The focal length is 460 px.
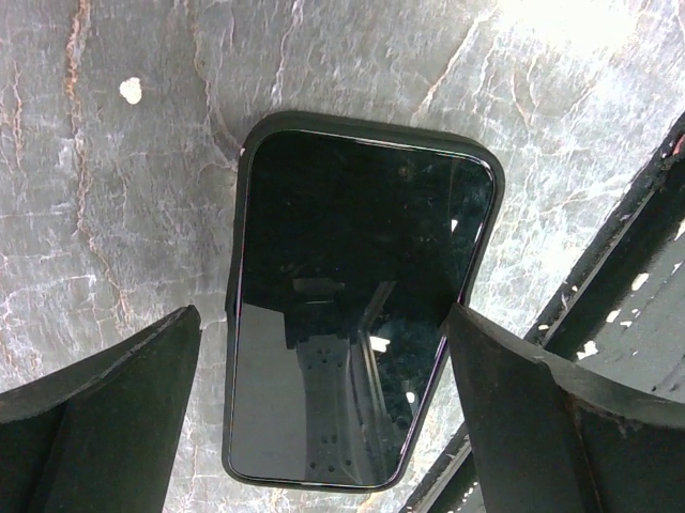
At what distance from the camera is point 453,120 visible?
0.134m

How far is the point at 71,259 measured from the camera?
0.151 m

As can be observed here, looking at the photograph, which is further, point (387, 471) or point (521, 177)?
point (387, 471)

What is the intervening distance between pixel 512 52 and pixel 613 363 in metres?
0.125

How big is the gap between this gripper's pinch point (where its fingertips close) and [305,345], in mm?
16

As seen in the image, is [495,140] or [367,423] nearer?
[495,140]

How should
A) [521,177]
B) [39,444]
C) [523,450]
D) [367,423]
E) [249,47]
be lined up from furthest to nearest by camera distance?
[367,423] → [521,177] → [249,47] → [523,450] → [39,444]

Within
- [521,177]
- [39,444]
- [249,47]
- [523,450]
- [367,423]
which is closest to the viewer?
[39,444]

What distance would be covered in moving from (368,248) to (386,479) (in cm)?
10.8

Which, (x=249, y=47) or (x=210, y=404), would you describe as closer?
(x=249, y=47)

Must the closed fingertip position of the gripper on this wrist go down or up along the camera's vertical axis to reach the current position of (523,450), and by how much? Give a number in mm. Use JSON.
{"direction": "down", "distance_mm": 20}

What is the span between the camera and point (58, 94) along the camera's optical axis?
127 mm

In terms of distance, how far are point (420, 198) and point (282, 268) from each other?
0.155 ft

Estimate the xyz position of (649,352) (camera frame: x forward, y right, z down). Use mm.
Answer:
(177, 116, 36)

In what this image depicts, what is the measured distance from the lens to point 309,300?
149 mm

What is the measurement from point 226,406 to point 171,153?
3.76 inches

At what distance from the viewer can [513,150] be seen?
0.456 ft

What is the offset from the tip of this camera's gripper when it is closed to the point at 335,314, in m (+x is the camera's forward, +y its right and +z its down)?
(0.003, 0.004, 0.000)

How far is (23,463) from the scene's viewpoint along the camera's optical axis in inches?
2.40

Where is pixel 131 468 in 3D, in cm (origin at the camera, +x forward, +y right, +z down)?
(9.5, -4.4, 4.4)

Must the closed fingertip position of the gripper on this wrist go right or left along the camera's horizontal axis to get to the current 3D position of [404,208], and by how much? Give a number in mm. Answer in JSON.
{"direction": "right", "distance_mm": 24}

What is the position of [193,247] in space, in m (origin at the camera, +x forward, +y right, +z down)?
(0.151, -0.049, -0.003)

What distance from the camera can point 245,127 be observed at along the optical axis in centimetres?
13.3

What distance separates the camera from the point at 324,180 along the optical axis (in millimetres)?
131

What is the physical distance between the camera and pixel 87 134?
132mm

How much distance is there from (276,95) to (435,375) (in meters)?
0.108

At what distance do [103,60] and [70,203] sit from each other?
0.046 m
